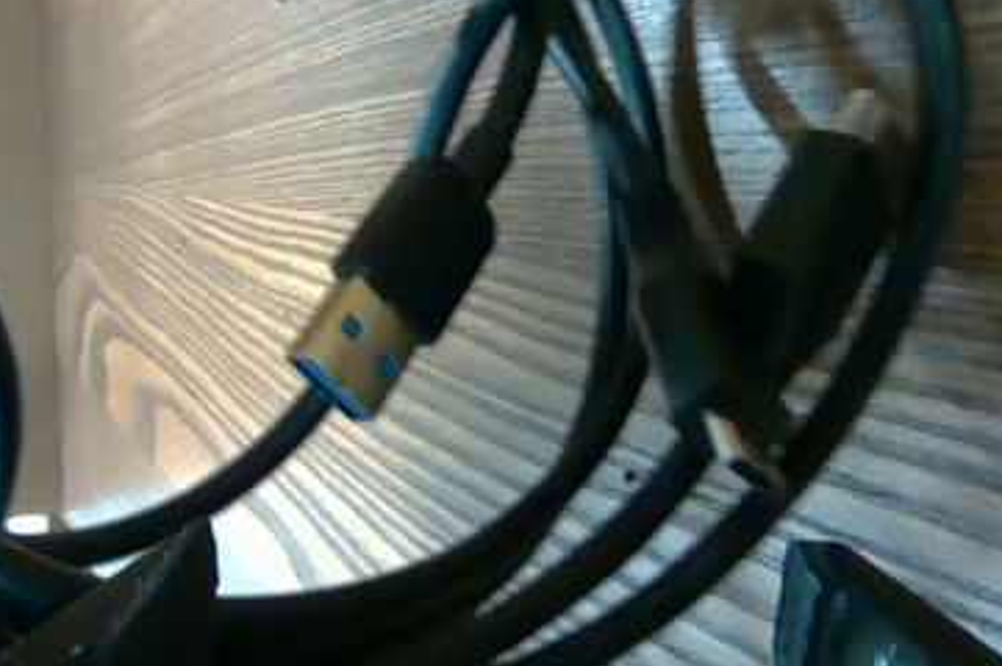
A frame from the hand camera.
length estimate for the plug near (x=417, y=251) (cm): 3.6
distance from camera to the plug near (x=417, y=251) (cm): 12.2
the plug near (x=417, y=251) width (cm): 1.7
